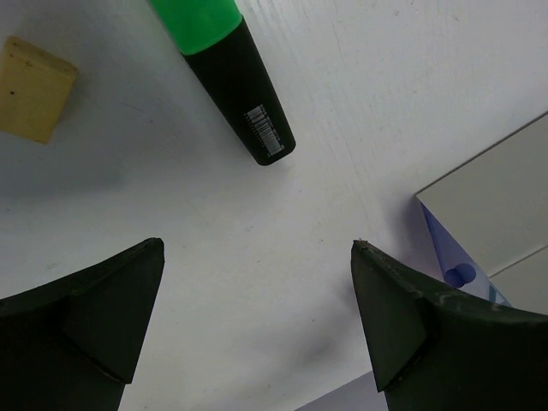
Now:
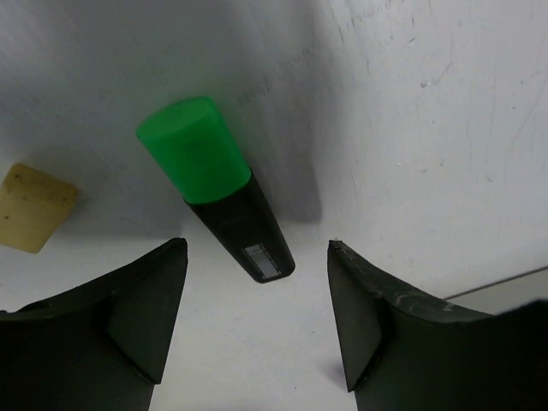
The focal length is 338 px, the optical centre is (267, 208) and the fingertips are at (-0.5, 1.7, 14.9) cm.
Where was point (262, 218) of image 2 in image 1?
[258, 72]
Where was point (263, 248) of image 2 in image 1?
[264, 112]
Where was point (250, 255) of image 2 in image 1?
[252, 122]
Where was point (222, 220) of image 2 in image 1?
[220, 74]
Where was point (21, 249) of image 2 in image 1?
[29, 138]
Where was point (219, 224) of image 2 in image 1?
[218, 81]
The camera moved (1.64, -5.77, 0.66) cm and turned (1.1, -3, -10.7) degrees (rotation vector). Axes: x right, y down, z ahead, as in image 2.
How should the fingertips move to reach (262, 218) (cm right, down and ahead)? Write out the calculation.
Same point in image 1: (258, 72)
Lens distortion: small
Without the rotation = (258, 72) rotated by (-1.1, 3, 10.7) degrees = (300, 82)
Parallax in y = 82 - 218 = -136 px
Pixels from centre = 82 - 208 = -126 px
Depth = (focal length × move down - pixels from centre × move ahead) / parallax = (338 × (-5.77) - (-126) × 0.66) / (-136) = (-1950.26 - (-83.16)) / (-136) = -1867.1 / (-136) = 13.7 cm
Right of the camera = (x - centre x) × depth / focal length = (262 - 267) × 13.7 / 338 = -0.2 cm
Down from the camera = (y - centre y) × depth / focal length = (218 - 208) × 13.7 / 338 = 0.4 cm
From the fingertips = (right, down, depth) - fingertips = (-0.2, 0.4, 13.7) - (-0.5, 1.7, 14.9) = (0.3, -1.3, -1.2) cm
Between the fingers? maybe
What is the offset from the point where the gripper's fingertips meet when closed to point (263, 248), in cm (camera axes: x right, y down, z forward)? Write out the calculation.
Same point in image 1: (264, 112)
Lens distortion: small
Without the rotation = (264, 112) rotated by (-1.1, 3, 10.7) degrees = (299, 121)
Parallax in y = 121 - 248 = -127 px
Pixels from centre = 121 - 208 = -87 px
Depth = (focal length × move down - pixels from centre × move ahead) / parallax = (338 × (-5.77) - (-87) × 0.66) / (-127) = (-1950.26 - (-57.42)) / (-127) = -1892.84 / (-127) = 14.9 cm
Right of the camera = (x - centre x) × depth / focal length = (263 - 267) × 14.9 / 338 = -0.2 cm
Down from the camera = (y - centre y) × depth / focal length = (248 - 208) × 14.9 / 338 = 1.8 cm
From the fingertips = (right, down, depth) - fingertips = (-0.2, 1.8, 14.9) - (-0.5, 1.7, 14.9) = (0.3, 0.1, 0.0) cm
Between the fingers? yes
